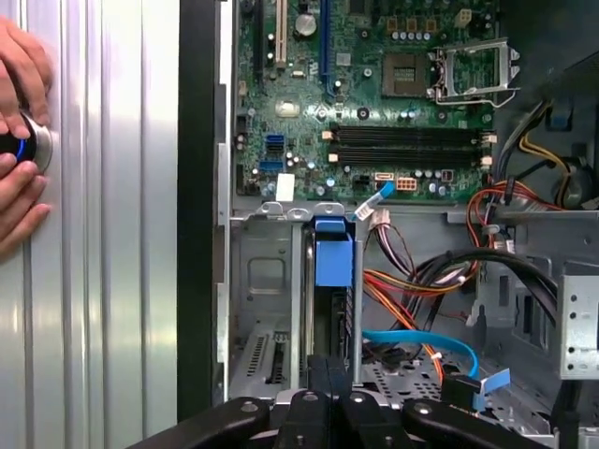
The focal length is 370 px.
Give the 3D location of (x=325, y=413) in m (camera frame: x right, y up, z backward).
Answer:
(0.007, -0.051, -0.103)

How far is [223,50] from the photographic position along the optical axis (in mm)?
198

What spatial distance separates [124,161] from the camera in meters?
0.368

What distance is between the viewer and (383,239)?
1.120 ft

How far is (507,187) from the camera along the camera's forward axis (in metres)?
0.313

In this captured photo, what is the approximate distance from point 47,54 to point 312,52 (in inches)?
10.31

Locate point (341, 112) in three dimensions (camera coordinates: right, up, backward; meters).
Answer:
(0.039, 0.110, -0.347)

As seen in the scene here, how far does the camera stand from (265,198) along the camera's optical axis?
35.0cm

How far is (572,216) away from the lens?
0.241 meters

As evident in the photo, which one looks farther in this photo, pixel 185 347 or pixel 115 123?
pixel 115 123

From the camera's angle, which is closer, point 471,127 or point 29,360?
point 471,127

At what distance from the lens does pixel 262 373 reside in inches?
10.41

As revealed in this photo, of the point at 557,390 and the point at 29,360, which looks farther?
the point at 29,360

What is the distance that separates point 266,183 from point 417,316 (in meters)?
0.199

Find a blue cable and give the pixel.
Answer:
[417,340]

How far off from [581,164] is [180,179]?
377 millimetres

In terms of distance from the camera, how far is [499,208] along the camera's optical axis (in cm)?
33.4

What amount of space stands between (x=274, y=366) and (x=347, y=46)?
29.1 centimetres
